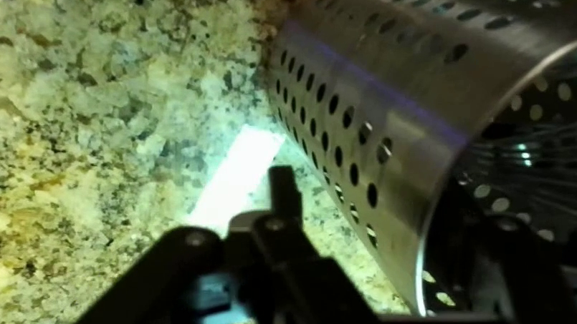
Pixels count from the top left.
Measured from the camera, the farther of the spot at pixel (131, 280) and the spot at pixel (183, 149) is the spot at pixel (183, 149).
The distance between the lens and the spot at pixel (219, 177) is 31.8 cm.
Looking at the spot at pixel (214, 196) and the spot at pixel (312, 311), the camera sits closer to the spot at pixel (312, 311).
